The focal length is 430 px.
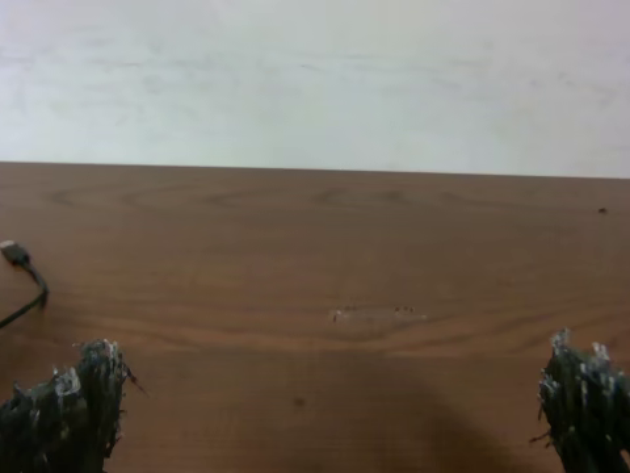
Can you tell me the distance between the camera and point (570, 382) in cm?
8.4

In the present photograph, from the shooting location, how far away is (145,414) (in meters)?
0.27

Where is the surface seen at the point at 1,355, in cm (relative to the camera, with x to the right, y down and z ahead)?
(-22.8, 8.7, 31.2)

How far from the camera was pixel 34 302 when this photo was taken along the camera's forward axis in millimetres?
361

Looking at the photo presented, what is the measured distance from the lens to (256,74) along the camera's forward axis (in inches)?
21.67

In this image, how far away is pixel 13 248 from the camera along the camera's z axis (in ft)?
1.40

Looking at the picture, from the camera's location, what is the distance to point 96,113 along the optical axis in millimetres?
582

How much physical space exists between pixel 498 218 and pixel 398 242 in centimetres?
14.1

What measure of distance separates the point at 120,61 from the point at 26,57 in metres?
0.12

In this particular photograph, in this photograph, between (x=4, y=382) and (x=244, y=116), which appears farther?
(x=244, y=116)

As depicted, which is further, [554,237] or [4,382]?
[554,237]

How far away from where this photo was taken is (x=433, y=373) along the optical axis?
307 millimetres

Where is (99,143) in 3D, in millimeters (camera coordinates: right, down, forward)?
(-305, -131, 604)

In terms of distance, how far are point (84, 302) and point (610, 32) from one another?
65.9 cm

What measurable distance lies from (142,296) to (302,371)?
0.529ft

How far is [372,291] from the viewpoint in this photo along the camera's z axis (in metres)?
0.39

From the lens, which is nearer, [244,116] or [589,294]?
[589,294]

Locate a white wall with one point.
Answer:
[326, 79]
